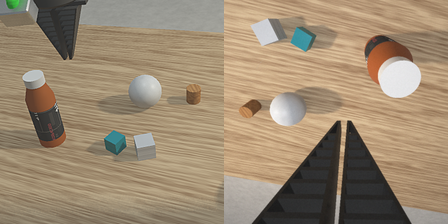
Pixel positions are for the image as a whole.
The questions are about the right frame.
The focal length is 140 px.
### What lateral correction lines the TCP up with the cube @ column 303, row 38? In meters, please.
Left by 0.061 m

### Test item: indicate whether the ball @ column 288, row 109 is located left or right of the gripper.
Left

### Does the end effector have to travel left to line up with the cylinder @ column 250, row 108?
Yes

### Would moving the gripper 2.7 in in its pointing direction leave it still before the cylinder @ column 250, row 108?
Yes

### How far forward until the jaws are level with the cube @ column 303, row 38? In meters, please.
0.109 m

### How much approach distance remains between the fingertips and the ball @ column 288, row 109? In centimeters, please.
7.6 cm

